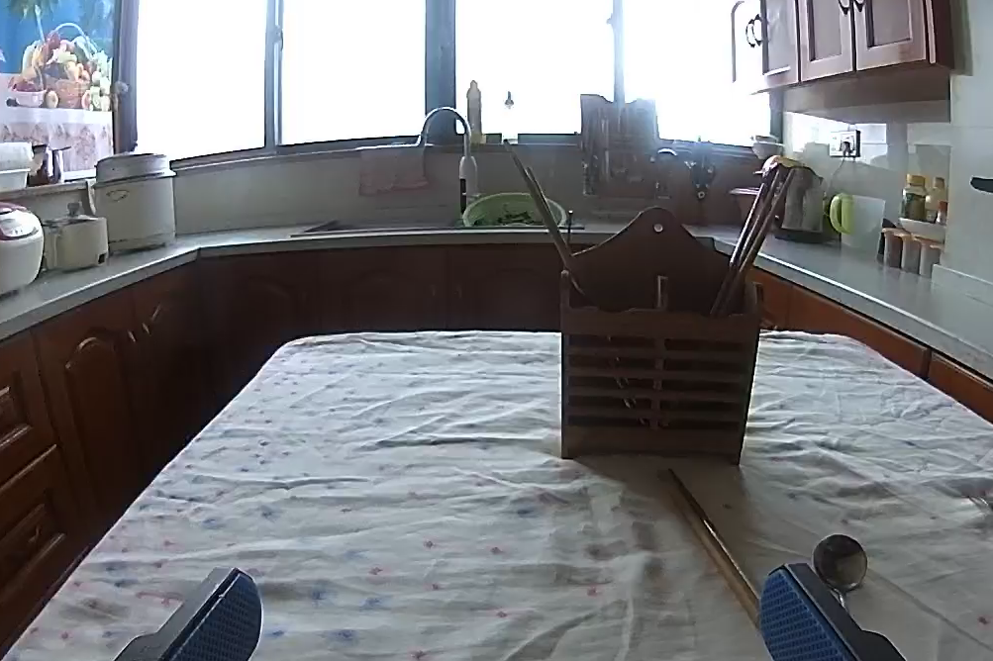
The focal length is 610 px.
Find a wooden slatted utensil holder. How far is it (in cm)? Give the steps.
Location: (651, 380)
Edges: (656, 453), (663, 210)
Apparent span = sqrt((663 - 656)**2 + (453 - 210)**2) = 243 px
Physical span ~ 19.0 cm
Depth = focal length * physical span / apparent span = 610 * 19.0 / 243 = 47.7 cm
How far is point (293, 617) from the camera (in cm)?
28.2
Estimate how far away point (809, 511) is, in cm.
37.3
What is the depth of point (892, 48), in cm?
96.2
